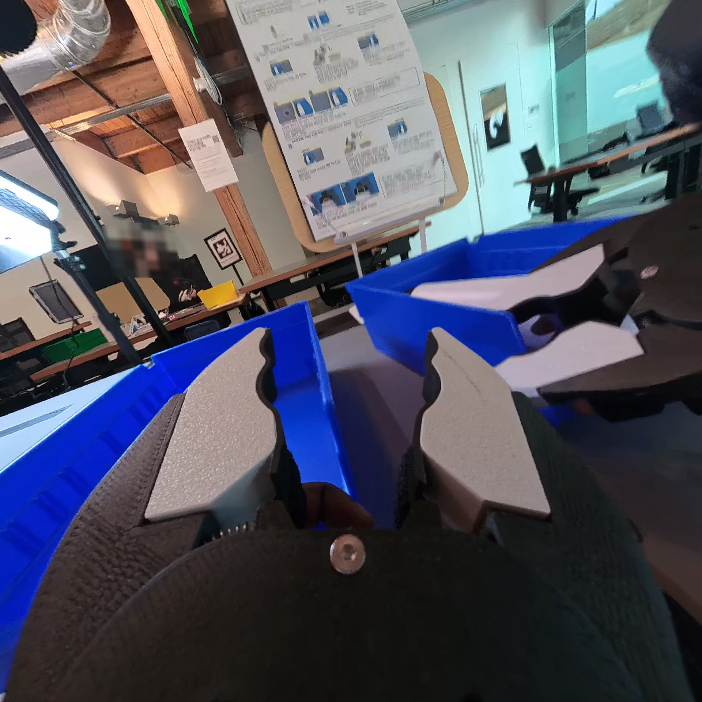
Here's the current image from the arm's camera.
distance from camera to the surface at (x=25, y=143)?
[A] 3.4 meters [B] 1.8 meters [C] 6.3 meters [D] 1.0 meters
[A]

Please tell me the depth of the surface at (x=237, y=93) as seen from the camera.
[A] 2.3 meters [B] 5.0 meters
[B]

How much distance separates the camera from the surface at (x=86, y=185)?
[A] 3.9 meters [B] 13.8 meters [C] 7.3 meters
[A]

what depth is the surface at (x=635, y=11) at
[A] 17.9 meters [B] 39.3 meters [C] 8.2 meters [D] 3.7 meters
[D]

